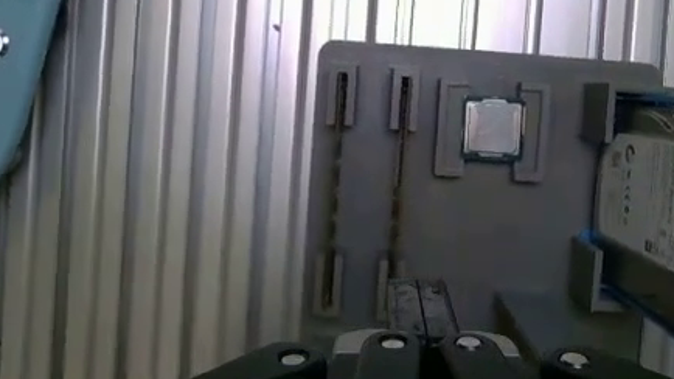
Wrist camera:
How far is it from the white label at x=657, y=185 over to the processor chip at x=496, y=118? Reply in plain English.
Best guess: 9.5 cm.
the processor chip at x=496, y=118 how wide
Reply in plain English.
Something like 3.3 cm.
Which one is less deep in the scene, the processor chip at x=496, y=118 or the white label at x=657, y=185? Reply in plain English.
Should be the white label.
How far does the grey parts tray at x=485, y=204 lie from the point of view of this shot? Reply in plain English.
36.8 cm or so.
